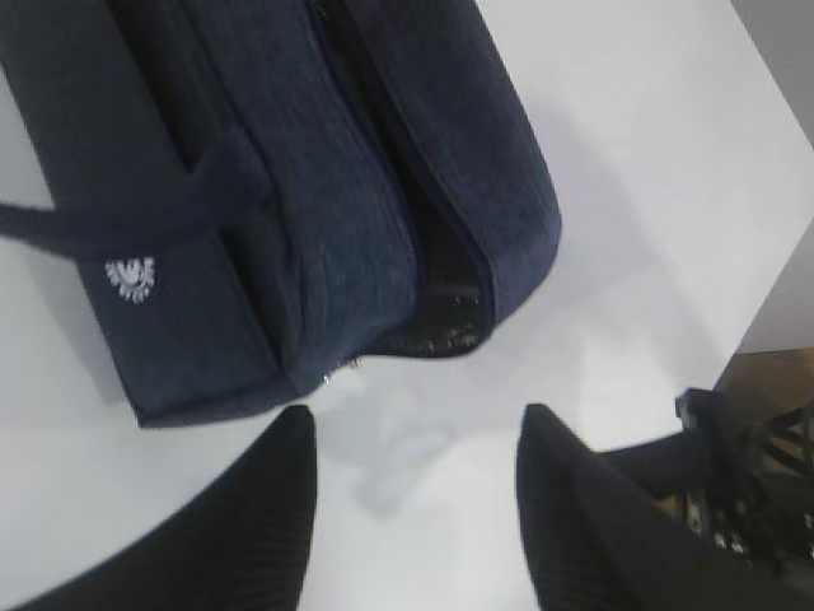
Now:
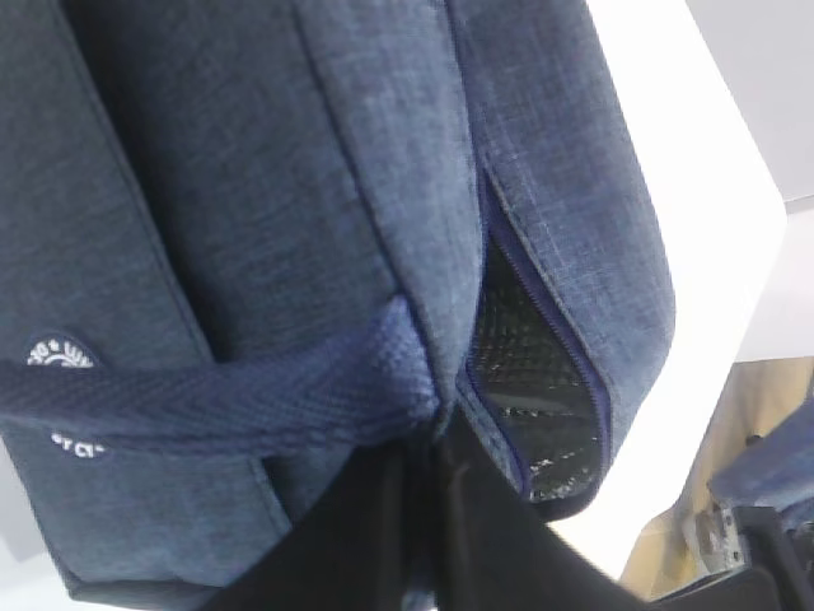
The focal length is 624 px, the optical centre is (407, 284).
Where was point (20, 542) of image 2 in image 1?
[104, 387]
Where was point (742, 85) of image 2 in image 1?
[772, 58]
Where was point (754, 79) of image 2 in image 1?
[786, 52]
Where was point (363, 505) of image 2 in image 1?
on the gripper
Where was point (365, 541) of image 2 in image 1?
on the gripper
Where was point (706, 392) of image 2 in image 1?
[710, 343]
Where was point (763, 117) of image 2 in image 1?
[797, 89]
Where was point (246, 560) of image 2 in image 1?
[226, 344]
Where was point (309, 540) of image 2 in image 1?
on the gripper
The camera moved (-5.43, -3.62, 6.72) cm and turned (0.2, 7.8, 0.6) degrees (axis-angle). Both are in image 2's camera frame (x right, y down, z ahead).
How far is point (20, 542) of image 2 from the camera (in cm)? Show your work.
Match in image 1: (104, 387)
Lens distortion: small
Corrected for the turn = (104, 387) rotated by (-0.2, -7.8, -0.6) degrees = (-8, 402)
Disparity in y = 402 − 542 = -140 px
Pixels from centre = 402 − 284 = 118 px
Depth = (focal length × move down − pixels from centre × move ahead) / disparity = (624 × (-3.62) − 118 × 6.72) / (-140) = (-2258.88 − 792.96) / (-140) = -3051.84 / (-140) = 21.8 cm
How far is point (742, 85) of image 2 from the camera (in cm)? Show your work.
Match in image 1: (772, 58)
Lens distortion: small
Corrected for the turn = (772, 58) rotated by (-0.2, -7.8, -0.6) degrees = (663, 72)
Disparity in x = 663 − 742 = -79 px
Pixels from centre = 663 − 407 = 256 px
Depth = (focal length × move right − pixels from centre × move ahead) / disparity = (624 × (-5.43) − 256 × 6.72) / (-79) = (-3388.32 − 1720.32) / (-79) = -5108.64 / (-79) = 64.7 cm
